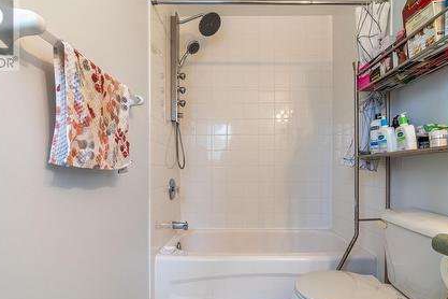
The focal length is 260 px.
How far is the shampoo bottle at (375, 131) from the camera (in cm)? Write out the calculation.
Edge pixels: (376, 114), (372, 153)
Physical size: about 20.2 cm
Apparent size = sqrt((376 - 372)^2 + (153 - 114)^2) = 39 px
Distance from the camera = focal length * physical size / apparent size = 260 * 20.2 / 39 = 134.7 cm
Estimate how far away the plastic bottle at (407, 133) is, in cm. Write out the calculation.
Edge pixels: (403, 113), (408, 150)
Physical size: about 16.0 cm
Apparent size = sqrt((408 - 403)^2 + (150 - 113)^2) = 37 px
Distance from the camera = focal length * physical size / apparent size = 260 * 16.0 / 37 = 112.4 cm
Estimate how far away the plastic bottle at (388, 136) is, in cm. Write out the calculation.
Edge pixels: (384, 117), (386, 152)
Physical size: about 16.8 cm
Apparent size = sqrt((386 - 384)^2 + (152 - 117)^2) = 35 px
Distance from the camera = focal length * physical size / apparent size = 260 * 16.8 / 35 = 124.8 cm
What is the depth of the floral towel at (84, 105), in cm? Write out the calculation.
Edge pixels: (64, 41), (59, 165)
Physical size: about 35.8 cm
Apparent size = sqrt((64 - 59)^2 + (165 - 41)^2) = 124 px
Distance from the camera = focal length * physical size / apparent size = 260 * 35.8 / 124 = 75.1 cm
